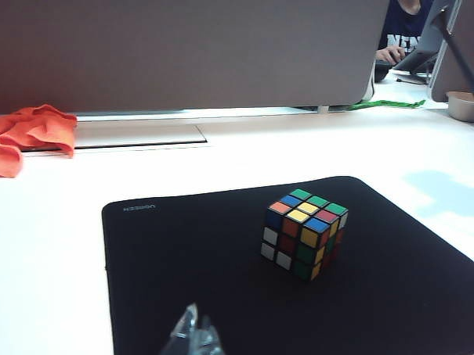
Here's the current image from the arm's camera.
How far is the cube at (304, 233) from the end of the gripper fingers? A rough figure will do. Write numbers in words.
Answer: Twenty-three centimetres.
